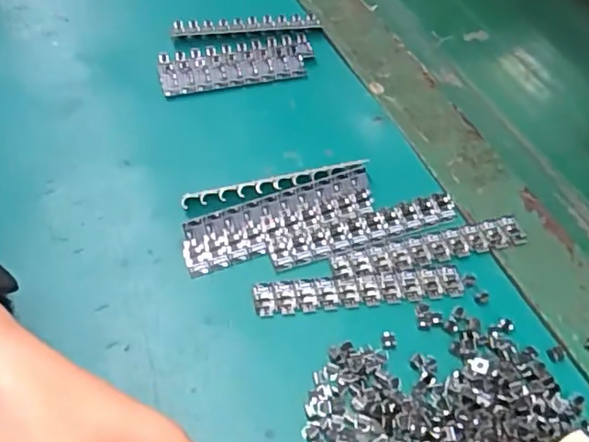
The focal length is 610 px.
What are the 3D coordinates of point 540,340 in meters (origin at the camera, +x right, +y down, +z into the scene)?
(0.120, 0.058, 0.307)

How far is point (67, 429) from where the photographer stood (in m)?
0.205

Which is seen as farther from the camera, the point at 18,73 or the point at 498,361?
the point at 18,73

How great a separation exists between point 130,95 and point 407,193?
0.193 metres

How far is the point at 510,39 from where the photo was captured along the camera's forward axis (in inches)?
17.96

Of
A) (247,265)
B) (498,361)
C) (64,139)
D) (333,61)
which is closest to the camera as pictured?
(498,361)

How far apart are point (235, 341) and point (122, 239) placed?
3.40 inches

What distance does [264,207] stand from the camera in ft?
1.110

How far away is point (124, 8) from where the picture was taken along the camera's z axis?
17.85 inches

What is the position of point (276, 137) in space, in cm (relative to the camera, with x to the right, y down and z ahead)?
(-1.2, -5.3, 38.3)

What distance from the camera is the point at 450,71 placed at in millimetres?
435

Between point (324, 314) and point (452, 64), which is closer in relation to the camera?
point (324, 314)

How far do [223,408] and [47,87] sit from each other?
251mm

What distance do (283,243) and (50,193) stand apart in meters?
0.141

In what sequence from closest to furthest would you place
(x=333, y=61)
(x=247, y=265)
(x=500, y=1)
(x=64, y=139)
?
(x=247, y=265), (x=64, y=139), (x=333, y=61), (x=500, y=1)

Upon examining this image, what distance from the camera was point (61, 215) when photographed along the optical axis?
34.4 cm

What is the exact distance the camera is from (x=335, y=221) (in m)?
0.343

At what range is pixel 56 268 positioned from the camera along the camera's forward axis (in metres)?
0.324

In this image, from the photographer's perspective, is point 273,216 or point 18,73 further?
point 18,73

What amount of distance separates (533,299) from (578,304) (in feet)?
0.073

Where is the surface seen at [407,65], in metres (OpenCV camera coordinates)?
(0.080, -0.111, 0.430)

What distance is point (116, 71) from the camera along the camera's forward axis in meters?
0.409

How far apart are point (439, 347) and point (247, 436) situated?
0.101 m
